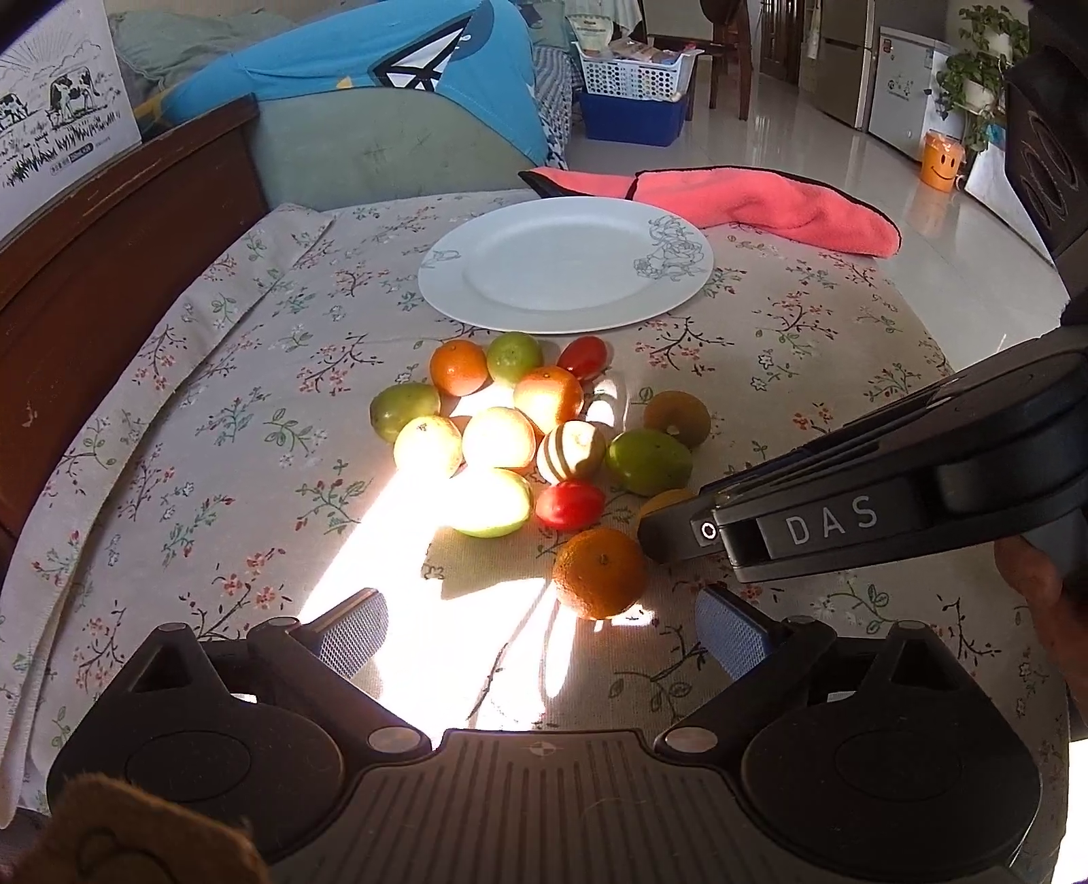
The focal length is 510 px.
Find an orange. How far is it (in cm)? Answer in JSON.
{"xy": [598, 575], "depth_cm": 17.1}
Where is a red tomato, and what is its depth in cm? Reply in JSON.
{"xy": [572, 504], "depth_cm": 19.9}
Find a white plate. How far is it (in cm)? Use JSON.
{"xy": [564, 265], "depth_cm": 33.7}
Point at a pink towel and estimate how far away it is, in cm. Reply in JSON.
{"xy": [802, 210], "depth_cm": 35.7}
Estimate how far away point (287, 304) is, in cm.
35.7
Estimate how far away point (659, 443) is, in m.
0.204
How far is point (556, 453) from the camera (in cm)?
20.7
